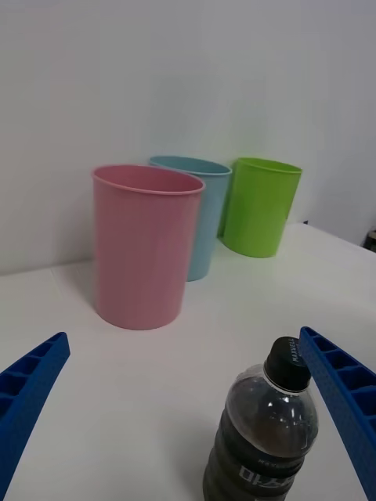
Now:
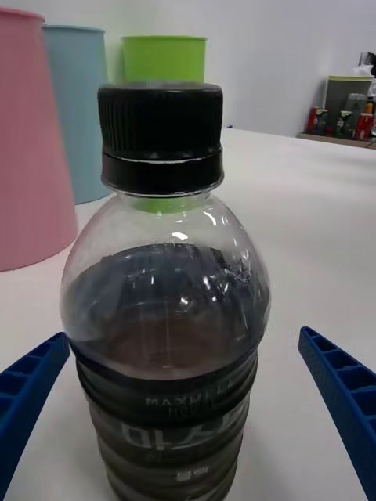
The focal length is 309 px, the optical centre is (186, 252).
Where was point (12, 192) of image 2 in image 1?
[157, 284]
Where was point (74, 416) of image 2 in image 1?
[181, 450]
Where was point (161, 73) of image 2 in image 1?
[261, 192]
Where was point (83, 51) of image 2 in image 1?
[216, 188]
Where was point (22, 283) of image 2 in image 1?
[144, 342]
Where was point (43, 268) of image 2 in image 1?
[157, 333]
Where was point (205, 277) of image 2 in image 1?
[295, 420]
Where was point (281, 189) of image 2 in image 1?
[338, 306]
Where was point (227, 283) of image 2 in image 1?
[303, 425]
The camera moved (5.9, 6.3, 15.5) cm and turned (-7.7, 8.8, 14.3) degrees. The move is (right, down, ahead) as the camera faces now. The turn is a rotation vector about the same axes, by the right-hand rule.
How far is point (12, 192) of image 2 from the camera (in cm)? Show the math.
Same point in image 1: (157, 284)
Lens distortion: small
With the camera's turn undone = (157, 284) rotated by (7.7, -8.8, -14.3) degrees = (113, 255)
Disparity in x = 113 - 12 = 101 px
Pixels from centre = 113 - 186 = -73 px
Depth = (focal length × move right - pixels from centre × move ahead) / disparity = (309 × 5.9 - (-73) × 15.5) / 101 = (1823.1 - (-1131.5)) / 101 = 2954.6 / 101 = 29.3 cm
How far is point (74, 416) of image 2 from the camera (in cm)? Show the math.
Same point in image 1: (181, 450)
Lens distortion: small
With the camera's turn undone = (181, 450) rotated by (7.7, -8.8, -14.3) degrees = (177, 398)
Disparity in x = 177 - 74 = 103 px
Pixels from centre = 177 - 186 = -9 px
Depth = (focal length × move right - pixels from centre × move ahead) / disparity = (309 × 5.9 - (-9) × 15.5) / 103 = (1823.1 - (-139.5)) / 103 = 1962.6 / 103 = 19.1 cm
